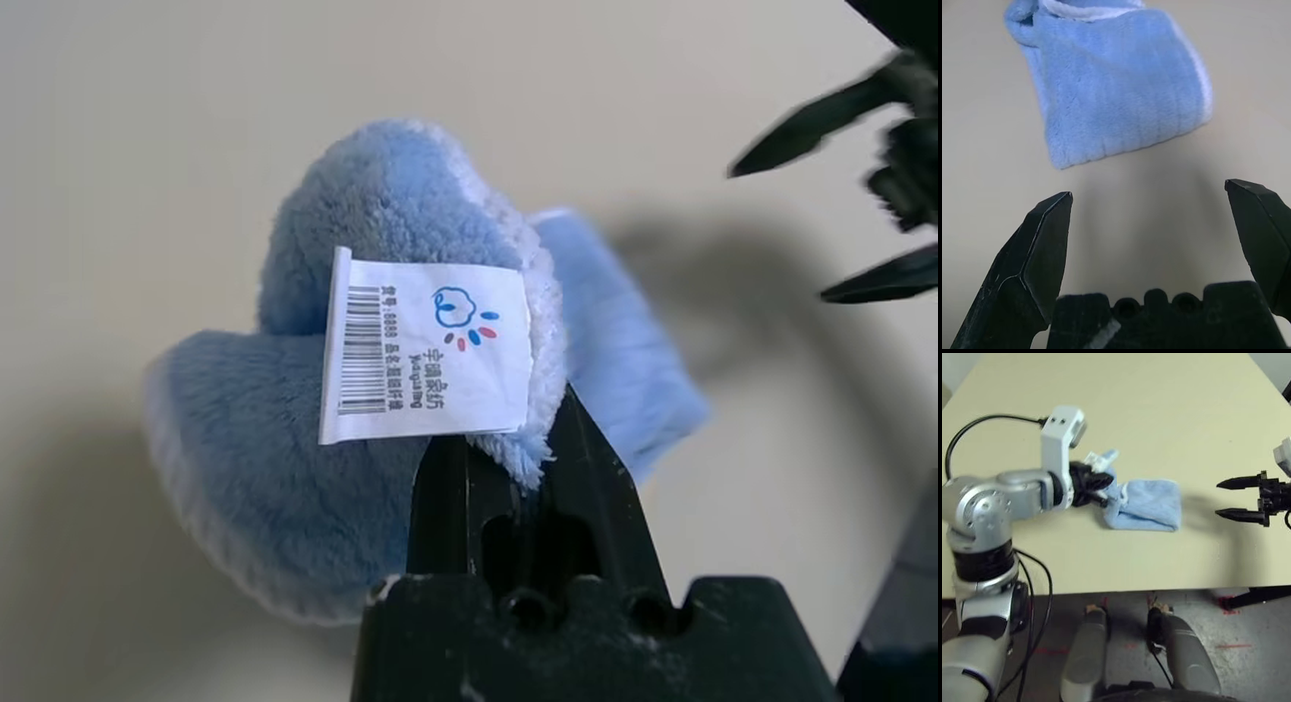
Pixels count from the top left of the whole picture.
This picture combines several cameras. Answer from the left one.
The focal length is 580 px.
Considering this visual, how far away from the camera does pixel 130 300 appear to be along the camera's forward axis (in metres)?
0.22

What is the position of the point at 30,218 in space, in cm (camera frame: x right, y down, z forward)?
(-16.6, -5.2, 21.8)

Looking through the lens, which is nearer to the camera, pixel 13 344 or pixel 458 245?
pixel 458 245

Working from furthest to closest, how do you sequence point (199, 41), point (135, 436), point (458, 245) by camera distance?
point (199, 41)
point (135, 436)
point (458, 245)

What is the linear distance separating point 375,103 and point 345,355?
23.5 cm

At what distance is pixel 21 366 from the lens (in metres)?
0.20

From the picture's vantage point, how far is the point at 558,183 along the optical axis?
0.31 metres

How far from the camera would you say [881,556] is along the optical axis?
0.903 ft

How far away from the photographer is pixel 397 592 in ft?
0.21

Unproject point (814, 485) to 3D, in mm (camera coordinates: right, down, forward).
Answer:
(167, 63, 279)

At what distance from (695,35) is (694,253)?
197 mm

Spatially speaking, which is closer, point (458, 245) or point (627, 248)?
point (458, 245)

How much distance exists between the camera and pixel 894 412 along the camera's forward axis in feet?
1.03

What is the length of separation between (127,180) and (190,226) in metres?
0.03

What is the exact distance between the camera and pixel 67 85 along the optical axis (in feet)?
0.81

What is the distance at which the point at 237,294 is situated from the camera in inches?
9.05

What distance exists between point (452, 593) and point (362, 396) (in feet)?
0.14
